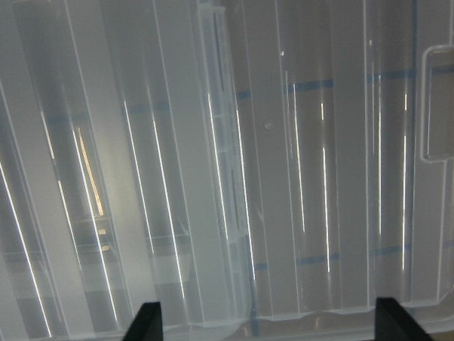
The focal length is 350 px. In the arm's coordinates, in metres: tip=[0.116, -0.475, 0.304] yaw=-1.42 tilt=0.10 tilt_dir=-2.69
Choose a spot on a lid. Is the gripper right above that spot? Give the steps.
Lid: pixel (258, 166)
Spot straight below the gripper: (250, 218)
Gap right in the image ≈ 0.007 m
Gap up in the image ≈ 0.044 m
Image right, in the arm's axes = (cos(yaw), sin(yaw)) = (cos(-1.42), sin(-1.42)) = (0.150, -0.989)
Image up, in the arm's axes = (-sin(yaw), cos(yaw)) = (0.989, 0.150)
Move = gap right × image right + gap up × image up = 0.007 × (0.150, -0.989) + 0.044 × (0.989, 0.150) = (0.045, 0.000) m
Goal = tip + move = (0.116, -0.475) + (0.045, 0.000) = (0.161, -0.475) m
Distance to move = √(0.045² + 0.000²) = 0.045 m
Lined up (within 0.02 m)? 0.045 ≥ 0.02, so no
